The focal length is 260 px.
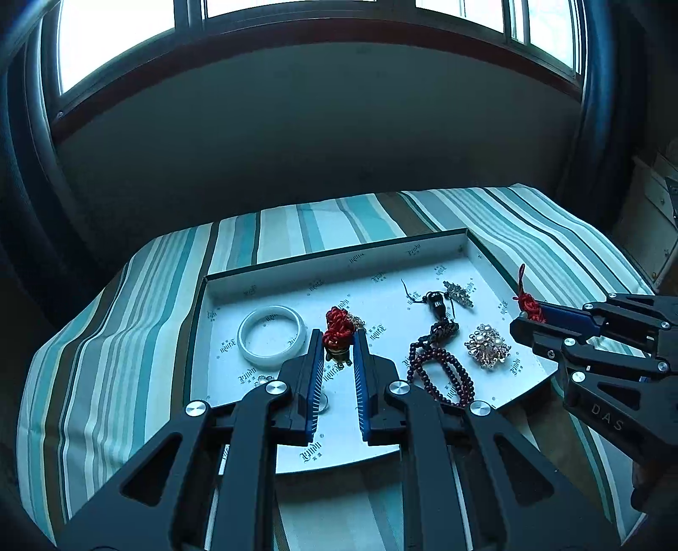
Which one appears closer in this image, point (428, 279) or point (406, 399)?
point (406, 399)

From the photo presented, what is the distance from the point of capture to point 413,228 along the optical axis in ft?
1.290

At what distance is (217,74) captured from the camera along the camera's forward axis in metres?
0.417

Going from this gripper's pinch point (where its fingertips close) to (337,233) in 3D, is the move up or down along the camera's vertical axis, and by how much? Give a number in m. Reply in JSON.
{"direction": "up", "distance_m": 0.094}

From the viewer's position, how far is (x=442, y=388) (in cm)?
19.6

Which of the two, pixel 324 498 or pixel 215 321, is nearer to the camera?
pixel 324 498

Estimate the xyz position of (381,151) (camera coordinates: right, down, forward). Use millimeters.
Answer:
(117, -340, 654)

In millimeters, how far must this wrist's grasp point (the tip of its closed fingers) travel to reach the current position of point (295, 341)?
113

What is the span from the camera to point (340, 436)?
0.175m

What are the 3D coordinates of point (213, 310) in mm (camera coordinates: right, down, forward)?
(-143, 40, 273)

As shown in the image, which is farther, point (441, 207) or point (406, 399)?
point (441, 207)

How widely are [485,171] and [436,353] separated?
32.47 inches

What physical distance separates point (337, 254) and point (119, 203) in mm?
700

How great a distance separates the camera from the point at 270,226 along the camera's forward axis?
0.411 metres

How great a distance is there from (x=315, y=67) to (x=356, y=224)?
424 millimetres

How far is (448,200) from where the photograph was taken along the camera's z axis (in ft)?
1.518

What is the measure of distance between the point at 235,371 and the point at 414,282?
21.2cm

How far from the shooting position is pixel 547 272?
0.283 meters

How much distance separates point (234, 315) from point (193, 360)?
77 millimetres

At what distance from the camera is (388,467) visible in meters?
0.154

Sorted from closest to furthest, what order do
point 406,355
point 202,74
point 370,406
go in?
point 370,406 → point 406,355 → point 202,74

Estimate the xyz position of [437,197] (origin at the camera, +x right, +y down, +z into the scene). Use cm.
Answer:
(19.6, -15.3, 47.2)

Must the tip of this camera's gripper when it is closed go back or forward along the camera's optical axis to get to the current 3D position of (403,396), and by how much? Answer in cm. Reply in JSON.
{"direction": "back", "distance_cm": 5.8}

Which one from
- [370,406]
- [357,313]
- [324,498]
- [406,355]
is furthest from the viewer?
[357,313]

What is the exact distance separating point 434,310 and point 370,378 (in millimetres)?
189

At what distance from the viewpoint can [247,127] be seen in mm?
530

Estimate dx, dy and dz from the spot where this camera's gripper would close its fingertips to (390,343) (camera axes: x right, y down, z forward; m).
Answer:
(0.049, 0.029, 0.105)
